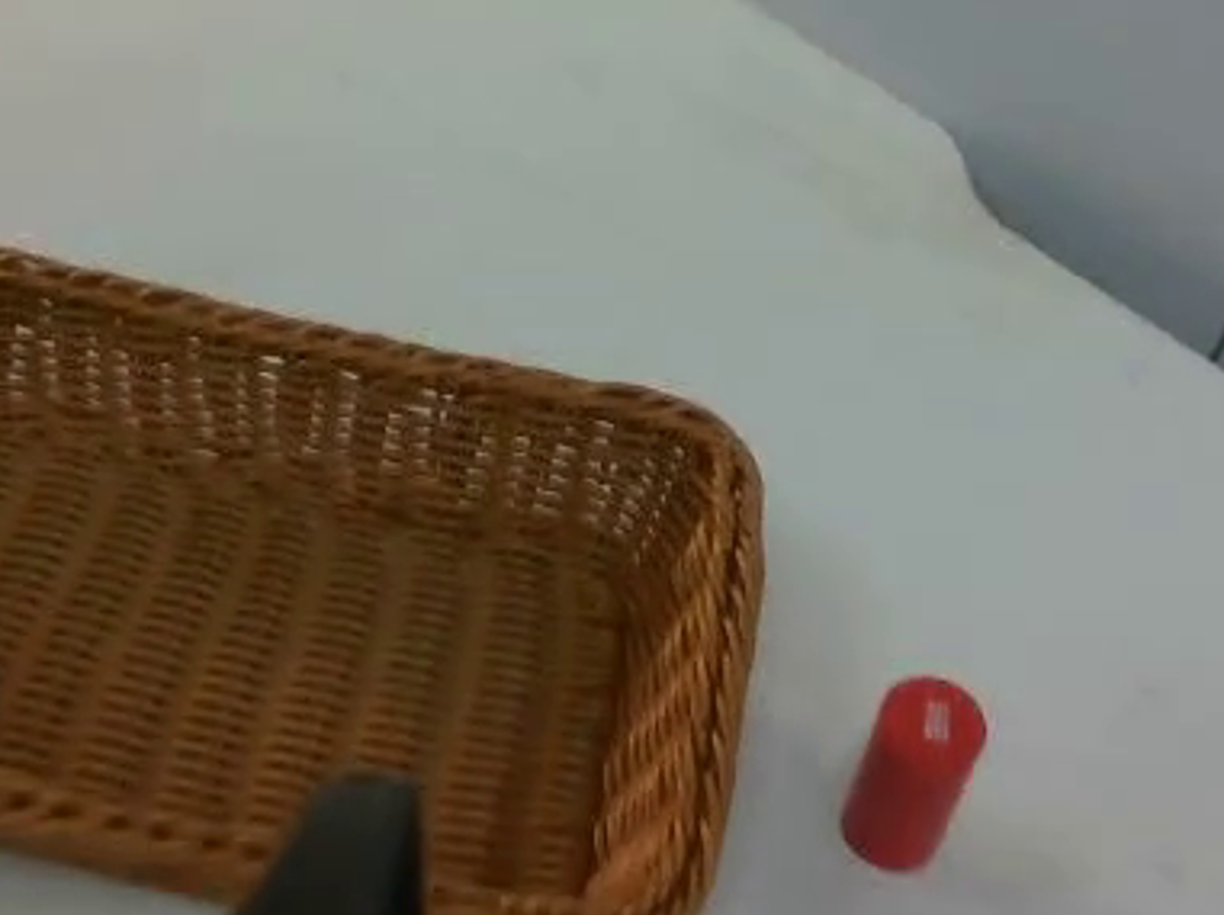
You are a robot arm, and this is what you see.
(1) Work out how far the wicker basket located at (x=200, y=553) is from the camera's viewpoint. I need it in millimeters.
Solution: 624 millimeters
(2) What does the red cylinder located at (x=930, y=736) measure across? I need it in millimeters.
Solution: 27 millimeters
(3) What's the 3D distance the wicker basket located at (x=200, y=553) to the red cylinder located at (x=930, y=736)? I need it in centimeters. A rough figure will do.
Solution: 24 centimeters
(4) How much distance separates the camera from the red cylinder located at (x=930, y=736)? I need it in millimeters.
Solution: 531 millimeters
